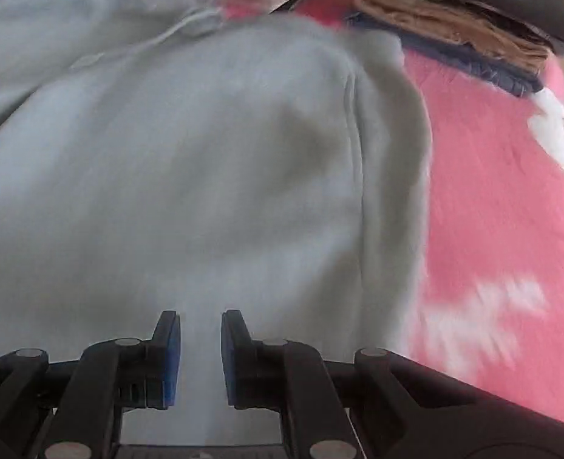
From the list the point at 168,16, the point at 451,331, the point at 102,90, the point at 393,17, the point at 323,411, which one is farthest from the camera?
the point at 393,17

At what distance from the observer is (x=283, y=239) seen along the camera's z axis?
23.6 cm

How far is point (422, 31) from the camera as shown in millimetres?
453

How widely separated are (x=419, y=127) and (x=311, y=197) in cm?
12.1

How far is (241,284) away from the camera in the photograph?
8.37 inches

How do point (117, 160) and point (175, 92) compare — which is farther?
point (175, 92)

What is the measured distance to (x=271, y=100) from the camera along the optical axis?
0.313 metres

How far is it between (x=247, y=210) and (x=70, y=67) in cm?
18.8

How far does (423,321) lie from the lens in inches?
8.88

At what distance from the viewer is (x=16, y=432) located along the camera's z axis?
0.200ft

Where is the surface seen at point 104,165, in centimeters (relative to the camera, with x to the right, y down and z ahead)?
(-9.9, -3.6, 23.9)

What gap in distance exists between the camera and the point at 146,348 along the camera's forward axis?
9.7 centimetres

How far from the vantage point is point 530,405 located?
205 millimetres

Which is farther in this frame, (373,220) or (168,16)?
(168,16)

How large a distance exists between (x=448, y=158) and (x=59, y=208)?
0.277 meters

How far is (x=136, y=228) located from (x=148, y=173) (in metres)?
0.040

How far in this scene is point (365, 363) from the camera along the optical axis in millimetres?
90

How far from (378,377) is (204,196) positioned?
0.179 metres

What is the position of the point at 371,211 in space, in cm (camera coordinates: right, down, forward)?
(5.2, -1.0, 26.0)

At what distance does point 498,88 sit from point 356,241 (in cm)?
34.1

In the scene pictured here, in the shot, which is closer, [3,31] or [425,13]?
[3,31]

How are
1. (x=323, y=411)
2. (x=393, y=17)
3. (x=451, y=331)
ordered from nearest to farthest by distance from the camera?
(x=323, y=411) < (x=451, y=331) < (x=393, y=17)

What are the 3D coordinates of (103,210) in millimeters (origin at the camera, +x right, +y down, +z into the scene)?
(-92, -10, 222)
